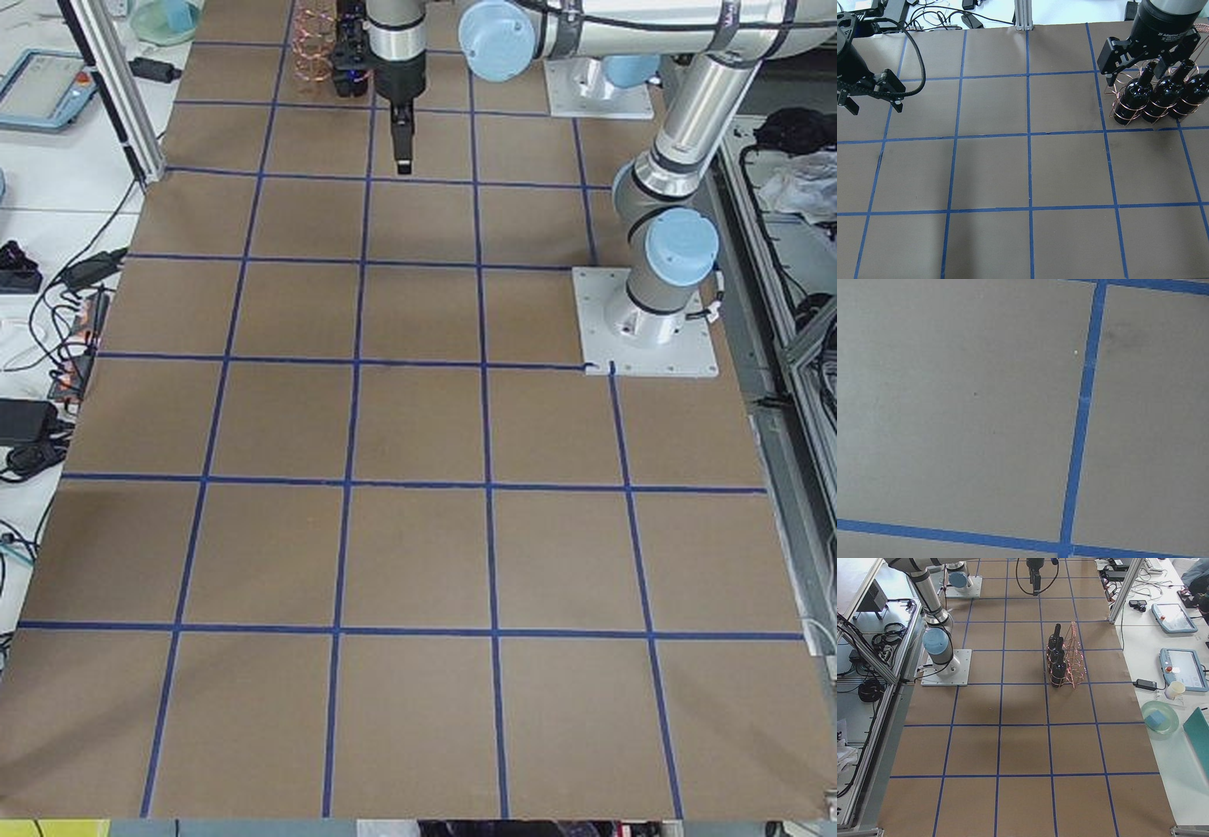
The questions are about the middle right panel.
1. Quick sanity check: the spot at pixel (1150, 343) more than 65 cm out from the camera? Yes or no?
No
2. please estimate depth for the spot at pixel (931, 325)
49.7 cm
3. Estimate the distance between the camera and the spot at pixel (1194, 545).
54.5 cm
4. Let me know the depth of the spot at pixel (897, 541).
54.9 cm
5. Depth estimate for the spot at pixel (924, 409), please.
51.7 cm
6. Give me the depth of the spot at pixel (1006, 439).
52.3 cm
7. Please estimate how far the spot at pixel (1006, 439) lies from the spot at pixel (897, 541).
13.3 cm
